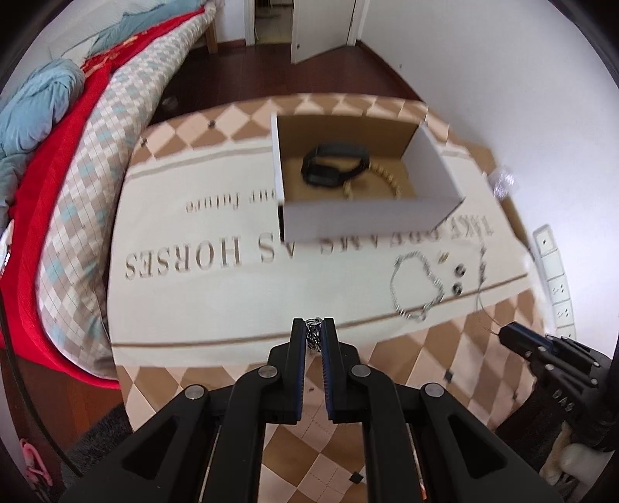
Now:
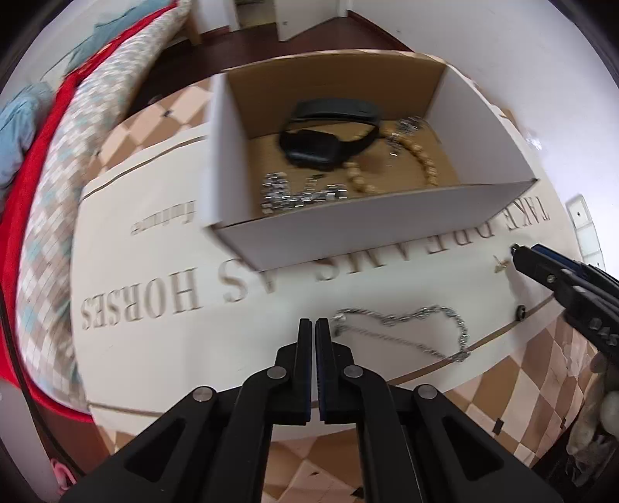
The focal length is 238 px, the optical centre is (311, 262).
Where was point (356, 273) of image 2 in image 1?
[345, 252]
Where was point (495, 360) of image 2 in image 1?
[440, 320]
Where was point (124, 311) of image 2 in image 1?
[174, 264]
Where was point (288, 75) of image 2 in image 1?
[315, 122]
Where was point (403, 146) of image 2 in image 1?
[382, 176]
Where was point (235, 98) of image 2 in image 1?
[279, 131]
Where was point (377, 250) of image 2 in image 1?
[358, 238]
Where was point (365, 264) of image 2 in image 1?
[350, 247]
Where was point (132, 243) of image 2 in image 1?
[186, 217]
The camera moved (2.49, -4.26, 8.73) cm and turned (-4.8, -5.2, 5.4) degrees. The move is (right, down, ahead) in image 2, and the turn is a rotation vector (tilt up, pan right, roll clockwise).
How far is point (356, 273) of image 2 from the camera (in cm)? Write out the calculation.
Same point in image 1: (345, 252)
Lens distortion: small
Corrected for the turn = (345, 252) rotated by (4.8, 5.2, -5.4) degrees = (366, 227)
Disparity in y = 227 - 273 = -46 px
Pixels from centre = 227 - 262 = -35 px
Depth = (focal length × move down - pixels from centre × move ahead) / disparity = (238 × (-4.26) - (-35) × 8.73) / (-46) = (-1013.88 - (-305.55)) / (-46) = -708.33 / (-46) = 15.4 cm
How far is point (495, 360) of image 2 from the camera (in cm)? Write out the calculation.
Same point in image 1: (440, 320)
Lens distortion: too large to triangulate
Depth by eye ≈ 12.6 cm
